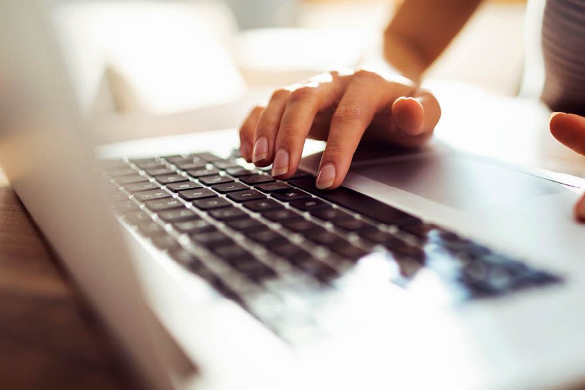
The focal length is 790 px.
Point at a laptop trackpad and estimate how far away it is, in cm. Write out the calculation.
Pixel: (458, 180)
Opposite edges: (351, 169), (565, 190)
Span in pixels = √((565 − 351)² + (190 − 169)²) = 215 px
Actual span ≈ 12.4 cm
Depth = focal length × actual span ÷ span in pixels = 790 × 12.4 ÷ 215 = 45.6 cm
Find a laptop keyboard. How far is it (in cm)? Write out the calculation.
Pixel: (290, 236)
Opposite edges: (112, 194), (559, 281)
Span in pixels = √((559 − 112)² + (281 − 194)²) = 455 px
Actual span ≈ 20.9 cm
Depth = focal length × actual span ÷ span in pixels = 790 × 20.9 ÷ 455 = 36.3 cm
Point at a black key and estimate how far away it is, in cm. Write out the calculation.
Pixel: (358, 203)
Opposite edges: (289, 181), (419, 221)
Span in pixels = √((419 − 289)² + (221 − 181)²) = 136 px
Actual span ≈ 7.0 cm
Depth = focal length × actual span ÷ span in pixels = 790 × 7.0 ÷ 136 = 40.7 cm
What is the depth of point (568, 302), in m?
0.302
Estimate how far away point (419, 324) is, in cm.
29.6
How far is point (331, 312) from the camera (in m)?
0.301
